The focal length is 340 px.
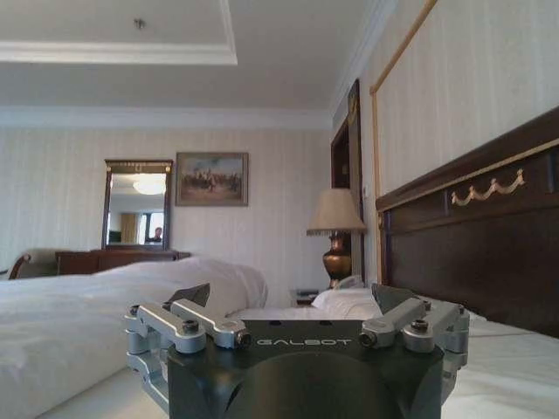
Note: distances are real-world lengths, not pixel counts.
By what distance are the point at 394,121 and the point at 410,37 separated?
426 millimetres

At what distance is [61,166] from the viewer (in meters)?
3.712

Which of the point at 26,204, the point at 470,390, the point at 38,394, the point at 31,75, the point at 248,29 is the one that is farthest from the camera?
the point at 26,204

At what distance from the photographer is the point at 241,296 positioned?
5.358 feet

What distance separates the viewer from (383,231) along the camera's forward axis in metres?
1.919

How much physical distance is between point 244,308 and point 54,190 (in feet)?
10.096

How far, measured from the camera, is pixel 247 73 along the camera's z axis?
3.078m

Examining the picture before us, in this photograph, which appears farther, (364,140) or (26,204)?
(26,204)

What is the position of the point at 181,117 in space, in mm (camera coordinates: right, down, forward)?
(-1055, -1054, 3818)

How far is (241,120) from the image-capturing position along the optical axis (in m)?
3.836

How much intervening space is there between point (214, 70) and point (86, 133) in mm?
1770

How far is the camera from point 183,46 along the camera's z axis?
2854mm

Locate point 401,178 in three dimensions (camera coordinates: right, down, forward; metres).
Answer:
(0.669, -0.176, 1.819)

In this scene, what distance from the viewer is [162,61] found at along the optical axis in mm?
2877

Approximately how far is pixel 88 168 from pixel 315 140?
2.516 meters

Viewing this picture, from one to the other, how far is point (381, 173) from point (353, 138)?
743 millimetres

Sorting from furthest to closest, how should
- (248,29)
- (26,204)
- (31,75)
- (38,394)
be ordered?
(26,204) > (31,75) > (248,29) > (38,394)

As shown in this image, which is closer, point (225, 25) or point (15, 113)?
point (225, 25)

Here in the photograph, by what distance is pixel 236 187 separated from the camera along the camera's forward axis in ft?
12.273

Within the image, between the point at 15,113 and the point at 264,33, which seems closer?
the point at 264,33

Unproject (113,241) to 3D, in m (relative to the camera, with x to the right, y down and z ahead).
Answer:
(-1.719, 0.316, 3.606)

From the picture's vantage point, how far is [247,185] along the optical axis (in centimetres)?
374.8

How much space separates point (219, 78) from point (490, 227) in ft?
9.002
